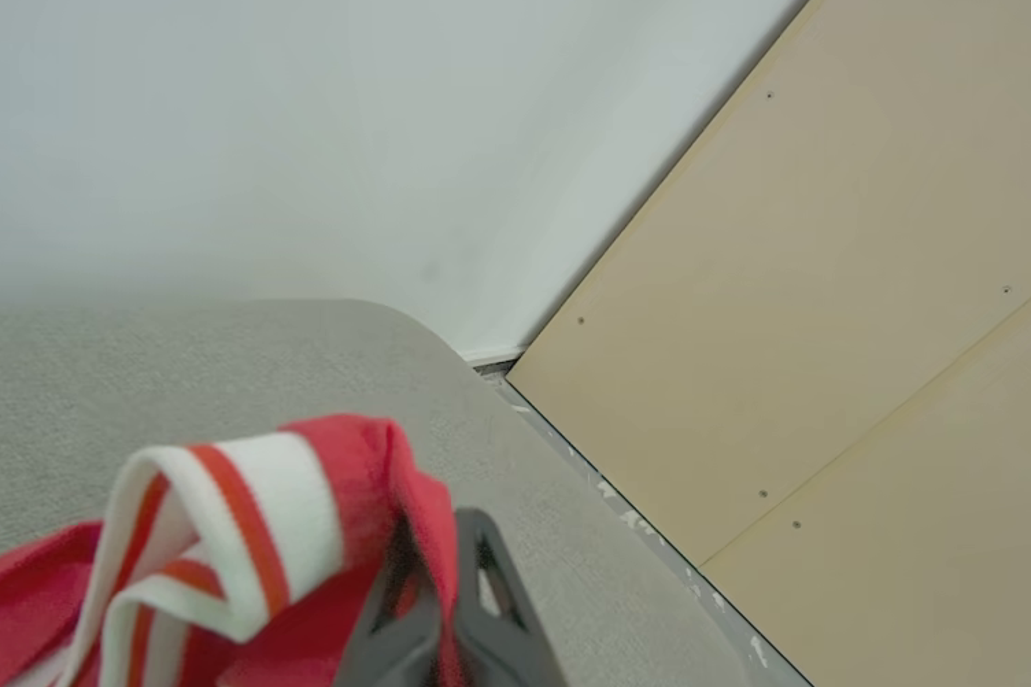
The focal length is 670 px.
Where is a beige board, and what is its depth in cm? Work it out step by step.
Position in the image: (986, 93)
Edges: (786, 31), (1025, 301)
Apparent span = √((1025 − 786)² + (301 − 31)²) = 361 px
Physical span ≈ 52.7 cm
Depth = focal length × physical span / apparent span = 670 × 52.7 / 361 = 97.8 cm
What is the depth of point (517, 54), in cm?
67.3
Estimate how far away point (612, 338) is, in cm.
124.4
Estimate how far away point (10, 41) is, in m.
0.369
